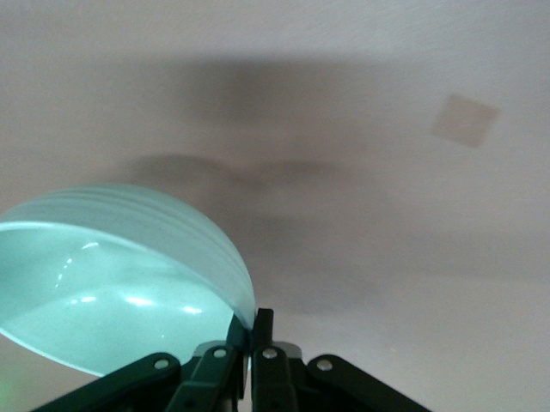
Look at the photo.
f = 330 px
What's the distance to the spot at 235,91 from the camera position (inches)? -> 7.7 in
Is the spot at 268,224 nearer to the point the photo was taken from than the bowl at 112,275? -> no
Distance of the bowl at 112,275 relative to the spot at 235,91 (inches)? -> 5.1 in
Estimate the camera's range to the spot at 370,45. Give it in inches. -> 7.0 in
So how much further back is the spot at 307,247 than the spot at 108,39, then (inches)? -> 1.9 in
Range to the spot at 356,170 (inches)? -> 8.3 in
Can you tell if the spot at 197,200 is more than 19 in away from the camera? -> no
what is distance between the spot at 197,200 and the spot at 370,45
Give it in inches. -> 5.7 in
